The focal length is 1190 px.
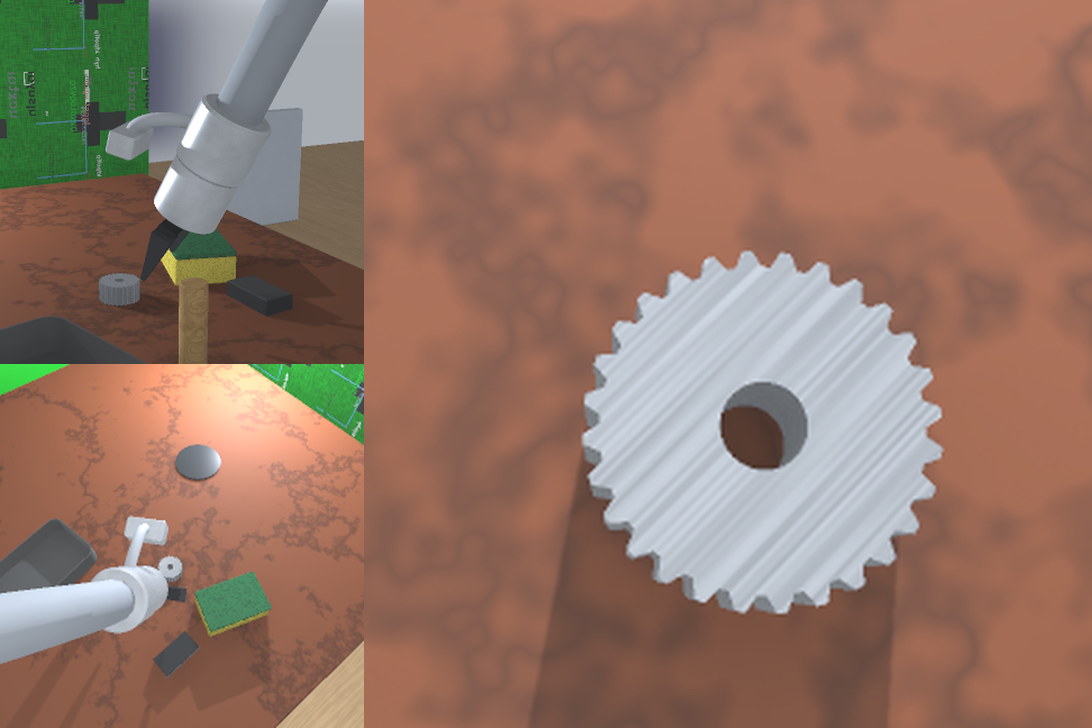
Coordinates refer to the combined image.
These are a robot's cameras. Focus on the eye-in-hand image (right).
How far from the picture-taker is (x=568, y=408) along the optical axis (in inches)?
6.49

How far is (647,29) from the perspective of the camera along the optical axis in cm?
17.6

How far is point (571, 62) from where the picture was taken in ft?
0.570

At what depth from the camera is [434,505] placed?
16.1cm

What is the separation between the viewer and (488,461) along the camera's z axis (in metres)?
0.162
